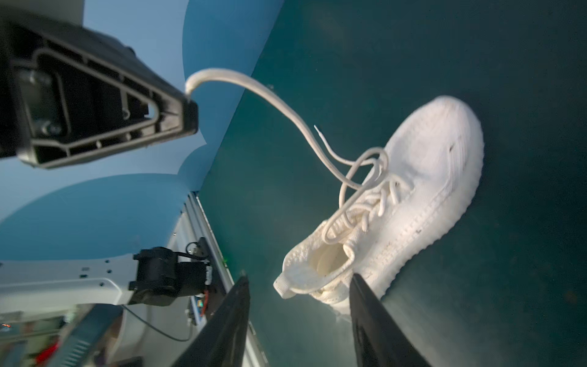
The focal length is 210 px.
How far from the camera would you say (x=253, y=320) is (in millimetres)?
344

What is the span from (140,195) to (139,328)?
0.37m

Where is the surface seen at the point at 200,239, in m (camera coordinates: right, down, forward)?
(-0.250, 0.173, 0.536)

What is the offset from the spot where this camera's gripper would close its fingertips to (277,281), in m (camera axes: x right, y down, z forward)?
(-0.016, 0.047, 0.095)

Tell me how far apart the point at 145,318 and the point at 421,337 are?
2.488ft

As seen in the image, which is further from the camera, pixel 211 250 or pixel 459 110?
pixel 211 250

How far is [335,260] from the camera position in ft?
0.66

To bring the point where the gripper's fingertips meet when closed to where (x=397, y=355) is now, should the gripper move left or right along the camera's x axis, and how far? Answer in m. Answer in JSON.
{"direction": "right", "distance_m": 0.026}

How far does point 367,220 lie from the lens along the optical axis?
0.20 m

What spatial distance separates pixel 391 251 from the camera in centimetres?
19.9

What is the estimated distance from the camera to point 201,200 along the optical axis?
61.9 cm

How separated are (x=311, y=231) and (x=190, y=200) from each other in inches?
20.79

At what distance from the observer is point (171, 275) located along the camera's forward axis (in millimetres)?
381

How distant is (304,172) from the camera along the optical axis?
0.35 m

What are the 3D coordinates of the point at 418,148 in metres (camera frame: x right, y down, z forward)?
(0.123, -0.019, 0.208)

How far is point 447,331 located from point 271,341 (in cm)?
23.7

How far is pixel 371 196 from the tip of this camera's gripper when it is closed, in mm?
138

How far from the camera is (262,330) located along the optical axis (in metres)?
0.32

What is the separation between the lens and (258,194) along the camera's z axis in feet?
1.41

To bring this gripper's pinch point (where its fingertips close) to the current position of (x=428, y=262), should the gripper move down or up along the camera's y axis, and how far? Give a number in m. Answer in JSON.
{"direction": "down", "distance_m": 0.036}

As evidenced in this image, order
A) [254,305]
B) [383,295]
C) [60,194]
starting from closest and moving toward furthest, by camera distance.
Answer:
[383,295] < [254,305] < [60,194]

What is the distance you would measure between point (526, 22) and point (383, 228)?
23.5 cm

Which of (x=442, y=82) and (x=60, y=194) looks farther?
(x=60, y=194)

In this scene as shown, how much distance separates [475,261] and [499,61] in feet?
0.61

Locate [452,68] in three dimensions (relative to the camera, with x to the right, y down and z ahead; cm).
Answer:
(17.9, -10.7, 23.6)

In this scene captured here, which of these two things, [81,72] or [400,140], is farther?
[400,140]

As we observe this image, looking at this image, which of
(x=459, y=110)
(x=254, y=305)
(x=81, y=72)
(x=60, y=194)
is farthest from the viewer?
(x=60, y=194)
